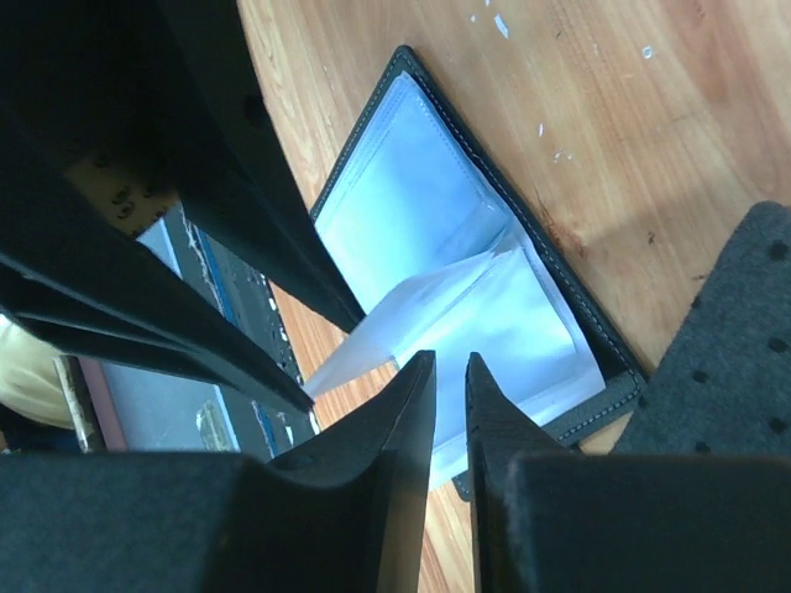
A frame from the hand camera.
Operator: Verify: TCP axis passes within 3cm of the card holder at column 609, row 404.
Robot: No.
